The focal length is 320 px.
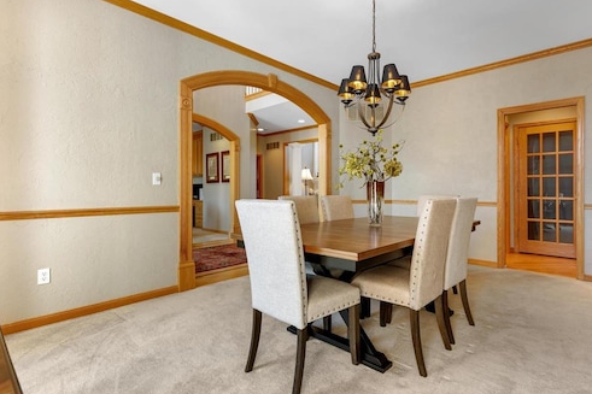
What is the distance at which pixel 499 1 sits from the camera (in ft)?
8.63

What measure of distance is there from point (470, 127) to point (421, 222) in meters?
3.14

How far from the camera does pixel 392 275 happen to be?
2043 mm

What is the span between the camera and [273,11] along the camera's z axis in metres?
2.93

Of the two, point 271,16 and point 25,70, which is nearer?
point 25,70

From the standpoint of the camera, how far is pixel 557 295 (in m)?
2.95

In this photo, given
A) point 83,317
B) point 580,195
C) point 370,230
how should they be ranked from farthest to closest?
point 580,195
point 83,317
point 370,230

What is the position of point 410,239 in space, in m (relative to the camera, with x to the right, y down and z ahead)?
(0.68, 0.25, 1.88)

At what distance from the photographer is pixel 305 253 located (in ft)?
5.99

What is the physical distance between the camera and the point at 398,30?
10.5ft

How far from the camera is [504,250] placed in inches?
158

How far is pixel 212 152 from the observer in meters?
7.52

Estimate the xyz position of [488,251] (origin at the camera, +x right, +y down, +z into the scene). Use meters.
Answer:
(2.53, 0.70, 4.10)

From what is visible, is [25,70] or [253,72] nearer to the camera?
[25,70]

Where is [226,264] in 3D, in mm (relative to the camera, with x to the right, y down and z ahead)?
(-890, 867, 4309)

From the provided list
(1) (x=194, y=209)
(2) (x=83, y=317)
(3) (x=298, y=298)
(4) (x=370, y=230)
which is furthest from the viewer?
(1) (x=194, y=209)

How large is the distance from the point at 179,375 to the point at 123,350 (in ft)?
1.75

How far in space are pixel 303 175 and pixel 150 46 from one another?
5383mm

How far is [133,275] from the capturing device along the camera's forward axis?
9.87 ft

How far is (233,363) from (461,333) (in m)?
1.55

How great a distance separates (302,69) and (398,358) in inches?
145

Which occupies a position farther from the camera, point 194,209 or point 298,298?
point 194,209

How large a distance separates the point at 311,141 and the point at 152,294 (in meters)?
5.74
